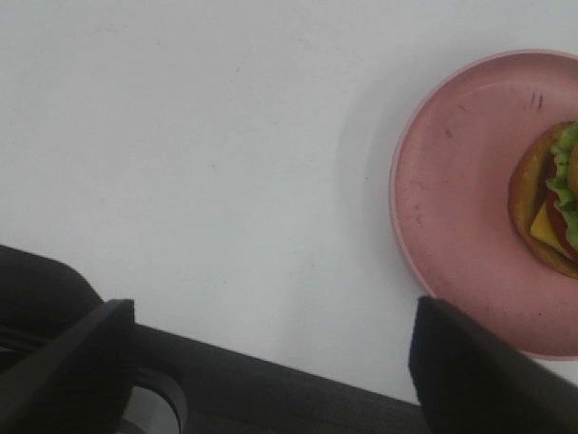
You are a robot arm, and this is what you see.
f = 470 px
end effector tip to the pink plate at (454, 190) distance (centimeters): 25.4
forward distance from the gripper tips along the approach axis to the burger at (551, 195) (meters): 0.167
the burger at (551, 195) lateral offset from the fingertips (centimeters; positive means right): +17.0
